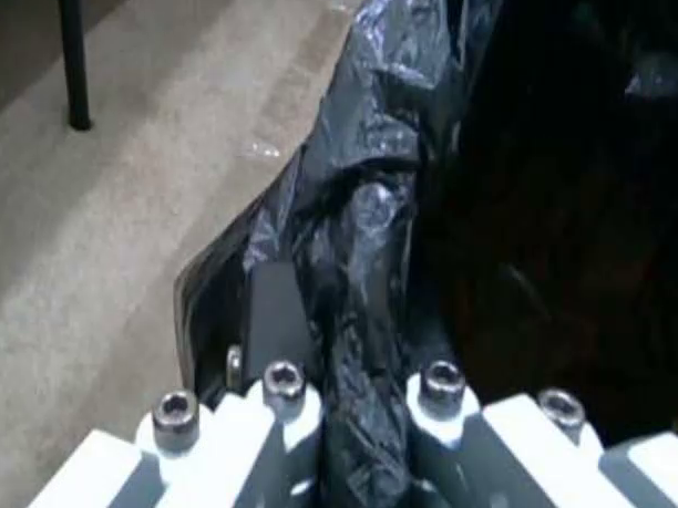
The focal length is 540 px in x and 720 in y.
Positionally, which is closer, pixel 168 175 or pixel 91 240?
pixel 91 240

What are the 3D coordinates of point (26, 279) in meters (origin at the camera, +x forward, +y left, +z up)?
(0.503, 0.309, -0.019)

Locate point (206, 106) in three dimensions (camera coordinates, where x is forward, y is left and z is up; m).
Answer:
(0.739, 0.185, 0.154)

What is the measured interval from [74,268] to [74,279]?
0.012m

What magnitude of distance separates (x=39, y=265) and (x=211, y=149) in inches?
9.64

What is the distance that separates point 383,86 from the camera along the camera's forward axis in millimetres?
127

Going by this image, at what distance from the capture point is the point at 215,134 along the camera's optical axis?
70.9 cm

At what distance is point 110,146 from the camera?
64.7cm

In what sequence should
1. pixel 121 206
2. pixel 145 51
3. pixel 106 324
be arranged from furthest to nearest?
pixel 145 51
pixel 121 206
pixel 106 324

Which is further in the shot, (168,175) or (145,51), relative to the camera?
(145,51)

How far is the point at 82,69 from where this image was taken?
0.635 m

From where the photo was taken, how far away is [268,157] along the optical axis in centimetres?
70.5

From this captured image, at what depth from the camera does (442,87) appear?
129 mm

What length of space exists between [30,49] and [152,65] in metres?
0.172

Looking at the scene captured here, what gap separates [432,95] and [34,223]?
54.5 cm

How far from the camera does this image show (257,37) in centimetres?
88.9

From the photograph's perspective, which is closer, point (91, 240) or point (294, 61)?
point (91, 240)

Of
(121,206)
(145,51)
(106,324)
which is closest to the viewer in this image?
(106,324)

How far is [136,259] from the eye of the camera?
553 mm

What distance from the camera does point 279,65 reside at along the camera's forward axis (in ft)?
2.772

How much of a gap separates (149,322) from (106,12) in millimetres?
511

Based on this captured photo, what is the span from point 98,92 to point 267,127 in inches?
9.23

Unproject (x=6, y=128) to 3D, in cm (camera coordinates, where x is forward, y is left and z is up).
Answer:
(62.2, 40.9, 11.6)
